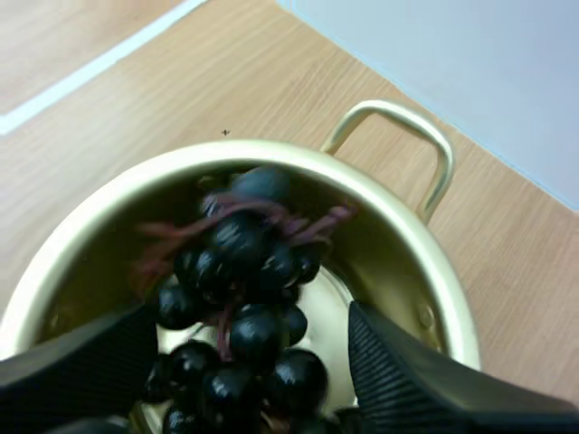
(1) Is it the pot located at (389, 244) or the spot at (514, 357) that's farther from the camera?
Solution: The spot at (514, 357).
(2) distance camera the spot at (447, 403)
Report lengths in inches.
Solution: 2.2 in.
(3) Can you tell if the spot at (351, 241) is more than 10 in away from the camera?
Solution: No.
(4) Who's closer to the camera, the spot at (21, 168) or the spot at (67, 344)?
Solution: The spot at (67, 344).
(5) At what distance from the camera does the spot at (271, 15) appear? Report lengths in inches.
Solution: 10.8 in.
(6) Determine whether the spot at (529, 99) is positioned at a distance of less than 7 in from the camera.
Solution: No.
(7) For the log: distance between the spot at (21, 168) and the pot located at (389, 244)? Report lengths in inches.
Solution: 8.7 in.
